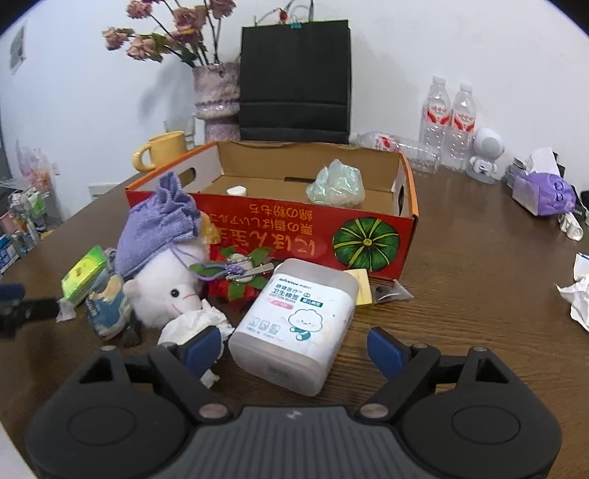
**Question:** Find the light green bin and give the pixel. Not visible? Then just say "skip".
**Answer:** skip

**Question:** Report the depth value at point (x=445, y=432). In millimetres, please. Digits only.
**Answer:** 44

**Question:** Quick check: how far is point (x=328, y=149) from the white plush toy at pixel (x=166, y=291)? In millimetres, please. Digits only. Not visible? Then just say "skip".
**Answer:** 334

